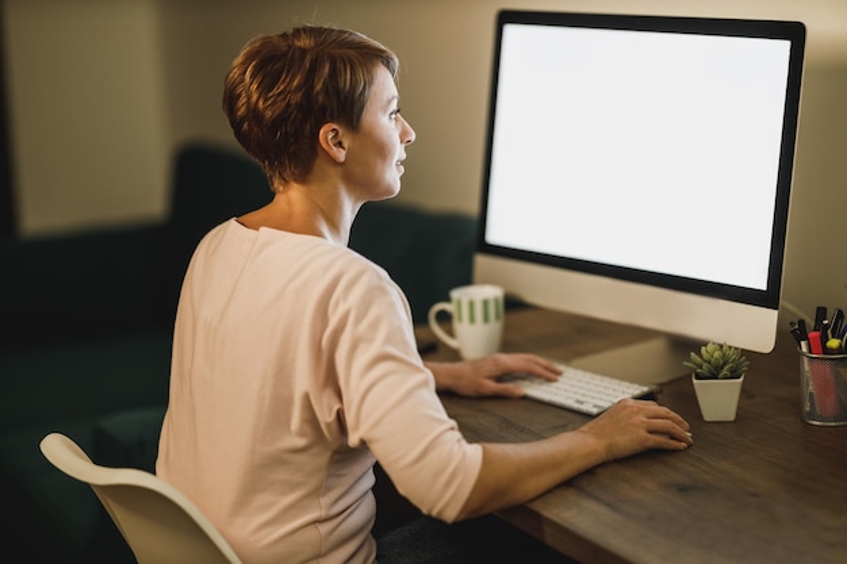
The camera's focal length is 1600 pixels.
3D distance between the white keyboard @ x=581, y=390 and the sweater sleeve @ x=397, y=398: 1.6ft
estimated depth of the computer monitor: 7.7ft
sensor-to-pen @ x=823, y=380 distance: 7.0ft
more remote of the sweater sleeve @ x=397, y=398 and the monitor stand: the monitor stand
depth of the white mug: 8.1ft
